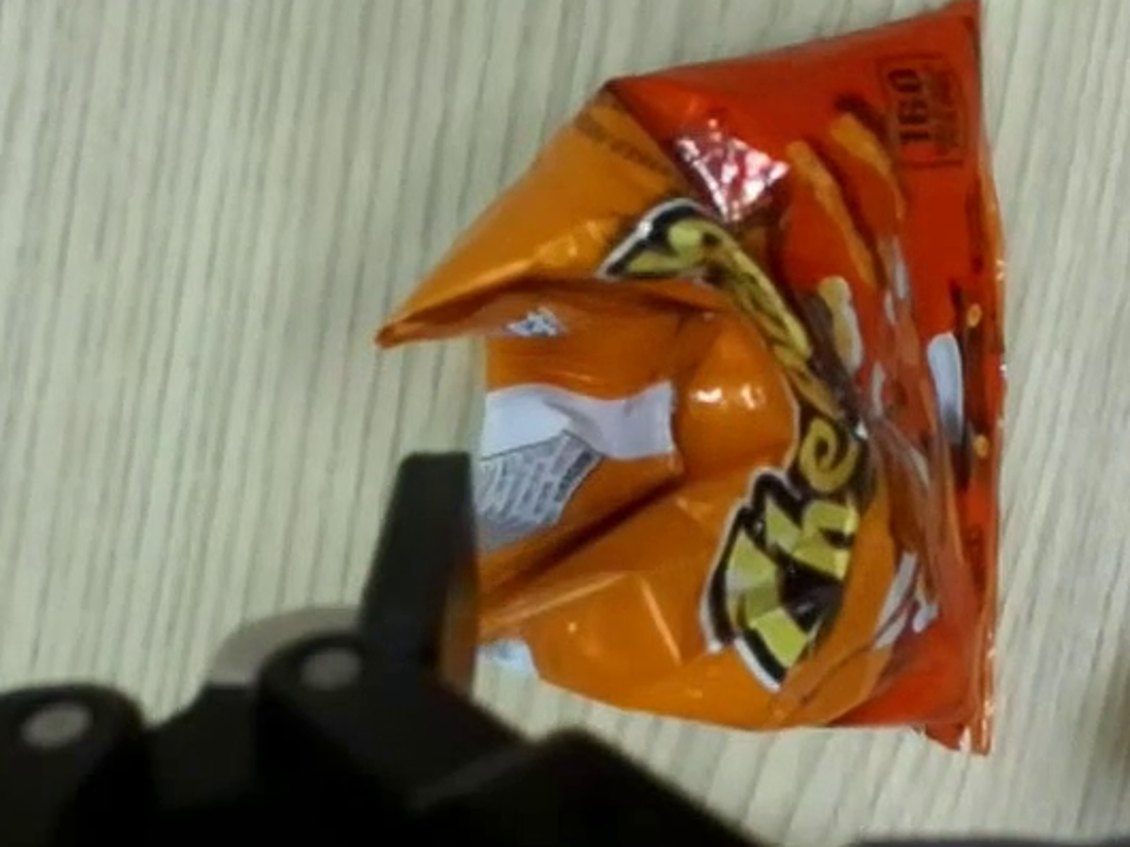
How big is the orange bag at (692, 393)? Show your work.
Real span: about 8.7 cm
Endpoints: (681, 68), (704, 725)
Span in pixels = sqrt((704 - 681)^2 + (725 - 68)^2) = 657 px
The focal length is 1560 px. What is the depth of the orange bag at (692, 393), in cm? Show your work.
Depth = focal length * real span / span in pixels = 1560 * 8.7 / 657 = 20.7 cm
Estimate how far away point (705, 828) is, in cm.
9.0
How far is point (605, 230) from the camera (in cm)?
19.4
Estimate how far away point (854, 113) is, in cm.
21.7
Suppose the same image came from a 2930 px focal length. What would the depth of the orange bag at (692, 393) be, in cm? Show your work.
Depth = focal length * real span / span in pixels = 2930 * 8.7 / 657 = 38.8 cm
